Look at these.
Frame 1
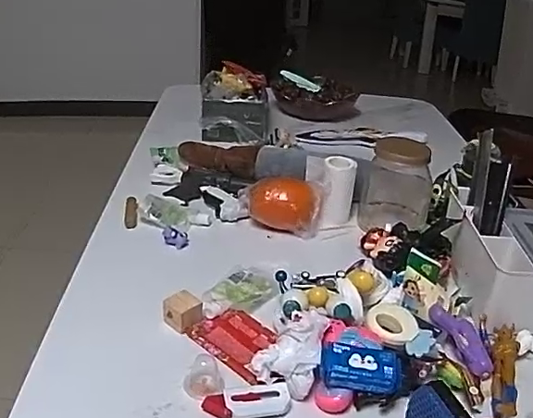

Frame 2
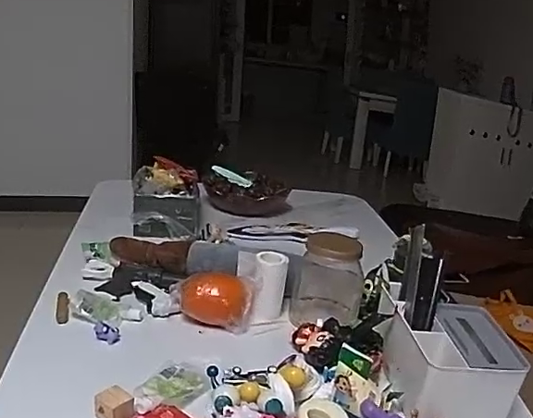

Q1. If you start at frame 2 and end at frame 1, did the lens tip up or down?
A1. down

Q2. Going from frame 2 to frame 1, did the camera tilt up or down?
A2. down

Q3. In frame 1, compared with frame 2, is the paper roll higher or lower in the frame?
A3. higher

